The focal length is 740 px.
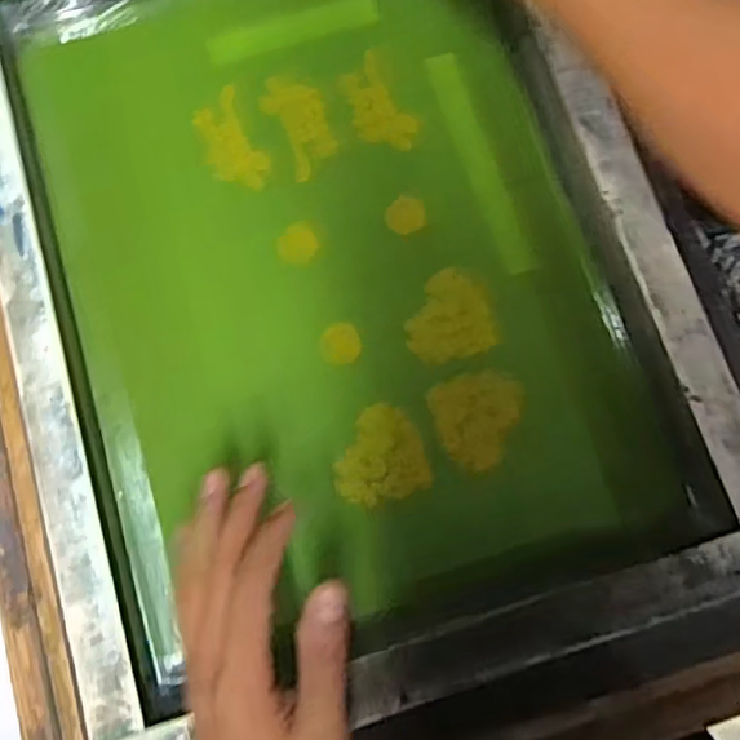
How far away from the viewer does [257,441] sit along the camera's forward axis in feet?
1.59

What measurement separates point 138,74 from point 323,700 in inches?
15.57

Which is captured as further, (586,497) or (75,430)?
(586,497)

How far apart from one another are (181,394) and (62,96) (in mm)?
226

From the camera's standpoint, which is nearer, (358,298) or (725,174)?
(725,174)

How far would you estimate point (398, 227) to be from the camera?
50.3cm

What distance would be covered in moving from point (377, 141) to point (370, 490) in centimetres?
22.9

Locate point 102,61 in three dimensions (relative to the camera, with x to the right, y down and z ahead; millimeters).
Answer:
(-193, -220, 481)

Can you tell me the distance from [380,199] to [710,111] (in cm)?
23.4

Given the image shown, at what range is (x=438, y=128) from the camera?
19.88 inches

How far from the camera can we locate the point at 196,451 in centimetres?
47.6

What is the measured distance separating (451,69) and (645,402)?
25.6 cm

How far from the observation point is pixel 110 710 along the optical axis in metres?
0.43

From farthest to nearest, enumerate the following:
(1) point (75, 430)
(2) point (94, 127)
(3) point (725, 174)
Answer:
(2) point (94, 127)
(1) point (75, 430)
(3) point (725, 174)

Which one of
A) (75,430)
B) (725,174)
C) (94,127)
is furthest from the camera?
(94,127)

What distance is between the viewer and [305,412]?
49.4 cm

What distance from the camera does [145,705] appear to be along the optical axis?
43.5 centimetres

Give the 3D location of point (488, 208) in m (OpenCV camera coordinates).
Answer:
(0.079, -0.113, 0.510)

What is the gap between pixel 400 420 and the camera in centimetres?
49.5

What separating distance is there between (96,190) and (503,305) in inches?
11.21

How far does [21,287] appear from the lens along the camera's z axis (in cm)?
42.4

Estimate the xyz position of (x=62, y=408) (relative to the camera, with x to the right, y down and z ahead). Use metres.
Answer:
(-0.182, 0.021, 0.431)
